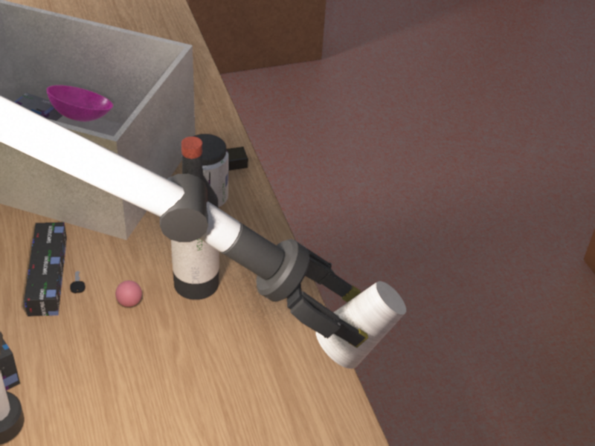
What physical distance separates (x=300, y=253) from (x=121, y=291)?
0.438 m

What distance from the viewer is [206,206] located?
1155 millimetres

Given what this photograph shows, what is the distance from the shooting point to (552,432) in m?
2.433

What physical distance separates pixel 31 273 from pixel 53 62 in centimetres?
50.2

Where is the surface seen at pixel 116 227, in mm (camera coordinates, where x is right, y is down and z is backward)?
(-314, 8, -1652)

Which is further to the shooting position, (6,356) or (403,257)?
(403,257)

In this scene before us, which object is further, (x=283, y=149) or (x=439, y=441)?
(x=283, y=149)

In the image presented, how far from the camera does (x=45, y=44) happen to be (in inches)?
71.88

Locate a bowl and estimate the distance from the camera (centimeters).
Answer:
(78, 99), 177.5 centimeters

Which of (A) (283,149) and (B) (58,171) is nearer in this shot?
(B) (58,171)

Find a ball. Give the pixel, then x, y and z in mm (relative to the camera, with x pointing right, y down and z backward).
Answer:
[129, 293], at (-270, 112, -1524)

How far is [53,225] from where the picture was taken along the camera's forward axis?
1.624 metres

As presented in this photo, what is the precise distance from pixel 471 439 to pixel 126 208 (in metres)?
1.212

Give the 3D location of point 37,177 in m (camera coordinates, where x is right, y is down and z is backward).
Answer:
(-0.446, -0.078, -1.633)

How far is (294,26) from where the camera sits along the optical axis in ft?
11.359

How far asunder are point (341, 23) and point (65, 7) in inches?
69.80

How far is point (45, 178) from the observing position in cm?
162.9

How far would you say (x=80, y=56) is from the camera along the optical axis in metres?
1.815

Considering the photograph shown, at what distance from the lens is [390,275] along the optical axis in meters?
2.806
